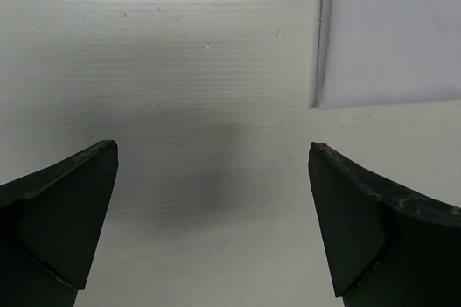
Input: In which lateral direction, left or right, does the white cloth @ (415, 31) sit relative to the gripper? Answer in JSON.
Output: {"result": "right"}
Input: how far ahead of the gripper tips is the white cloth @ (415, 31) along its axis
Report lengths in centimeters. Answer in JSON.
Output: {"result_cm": 10.5}
